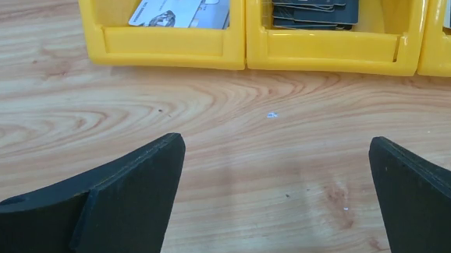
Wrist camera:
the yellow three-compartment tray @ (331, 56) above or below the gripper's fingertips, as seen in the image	above
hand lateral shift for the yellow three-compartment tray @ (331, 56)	3.9cm right
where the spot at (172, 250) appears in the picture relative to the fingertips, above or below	below
